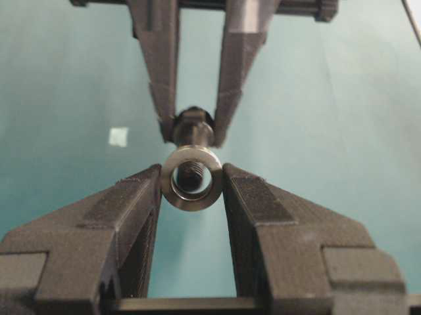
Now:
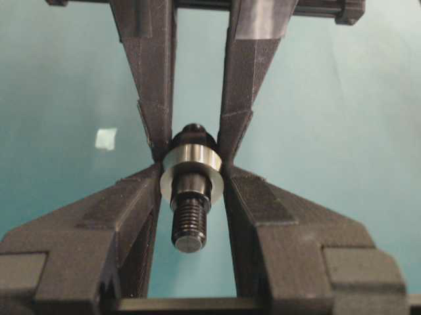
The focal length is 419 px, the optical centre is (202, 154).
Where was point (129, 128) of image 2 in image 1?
[138, 127]
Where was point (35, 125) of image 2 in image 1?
[53, 124]
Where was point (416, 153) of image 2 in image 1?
[404, 148]
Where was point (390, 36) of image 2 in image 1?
[378, 43]
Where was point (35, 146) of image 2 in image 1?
[53, 143]
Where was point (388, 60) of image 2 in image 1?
[376, 65]
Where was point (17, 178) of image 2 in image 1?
[38, 171]
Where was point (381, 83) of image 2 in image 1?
[370, 85]
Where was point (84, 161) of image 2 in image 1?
[98, 155]
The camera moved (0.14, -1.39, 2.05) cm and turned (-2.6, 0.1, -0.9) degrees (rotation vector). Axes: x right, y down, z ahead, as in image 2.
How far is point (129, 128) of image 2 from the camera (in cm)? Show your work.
Match in image 1: (138, 127)
Lens distortion: small
With the camera's turn undone = (138, 127) rotated by (2.6, -0.1, 0.9) degrees = (138, 107)
Parallax in y = 107 - 128 = -21 px
Pixels from centre = 107 - 154 = -47 px
Depth = (focal length · move down - pixels from centre · move ahead) / parallax = (419 · (-1.39) - (-47) · 2.05) / (-21) = (-582.41 - (-96.35)) / (-21) = -486.06 / (-21) = 23.1 cm
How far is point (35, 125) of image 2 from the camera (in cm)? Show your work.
Match in image 1: (53, 124)
Lens distortion: small
With the camera's turn undone = (53, 124) rotated by (2.6, -0.1, 0.9) degrees = (52, 102)
Parallax in y = 102 - 125 = -23 px
Pixels from centre = 102 - 154 = -52 px
Depth = (focal length · move down - pixels from centre · move ahead) / parallax = (419 · (-1.39) - (-52) · 2.05) / (-23) = (-582.41 - (-106.6)) / (-23) = -475.81 / (-23) = 20.7 cm
